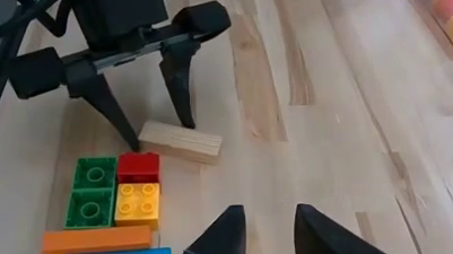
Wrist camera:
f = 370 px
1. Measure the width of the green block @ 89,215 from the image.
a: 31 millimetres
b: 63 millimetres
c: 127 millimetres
a: 31 millimetres
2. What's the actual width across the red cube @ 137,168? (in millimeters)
23 millimetres
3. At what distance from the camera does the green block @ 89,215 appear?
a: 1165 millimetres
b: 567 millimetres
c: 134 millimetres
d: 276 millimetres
d: 276 millimetres
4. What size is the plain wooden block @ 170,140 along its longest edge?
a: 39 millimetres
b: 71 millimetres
b: 71 millimetres
